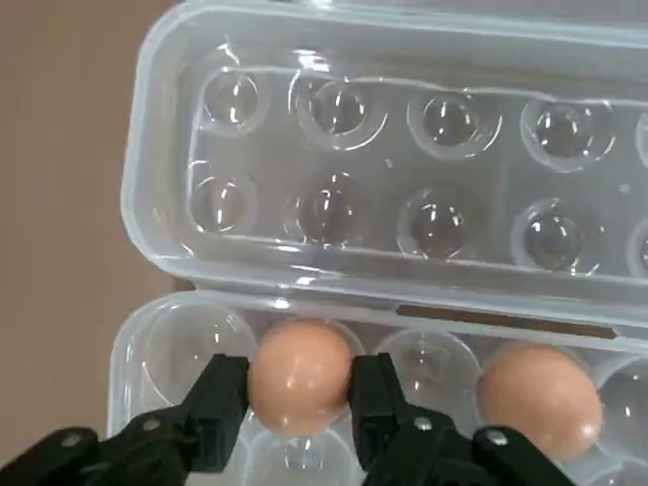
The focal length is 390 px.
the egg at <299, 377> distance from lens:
12 centimetres
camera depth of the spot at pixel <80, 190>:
18 centimetres
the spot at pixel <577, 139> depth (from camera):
16 centimetres
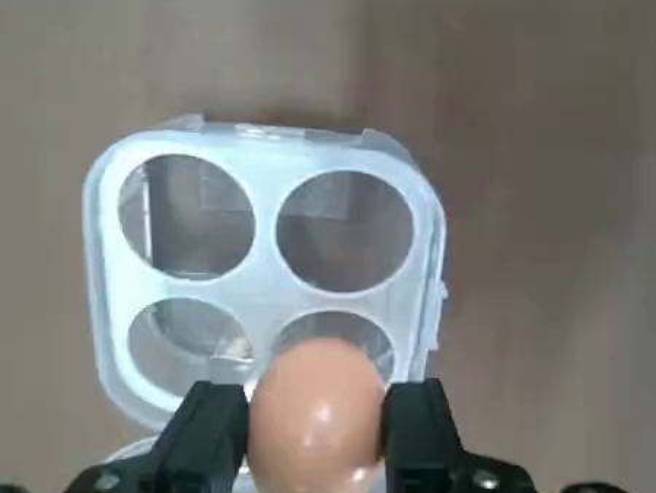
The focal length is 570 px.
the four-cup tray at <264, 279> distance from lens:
18 centimetres
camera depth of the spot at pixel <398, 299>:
18 centimetres
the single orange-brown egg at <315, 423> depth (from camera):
12 centimetres
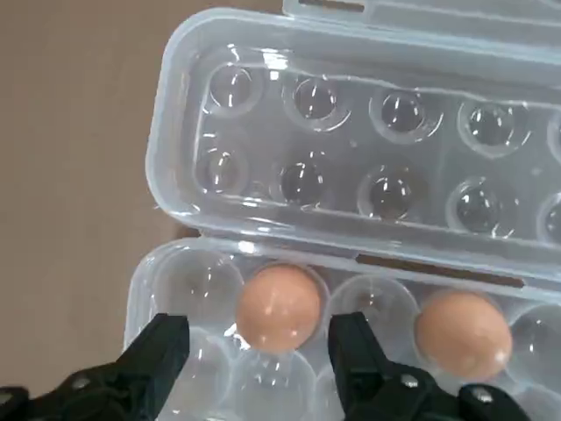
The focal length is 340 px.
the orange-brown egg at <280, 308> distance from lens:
16 centimetres
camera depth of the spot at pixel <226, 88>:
18 centimetres
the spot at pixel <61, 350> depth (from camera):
22 centimetres
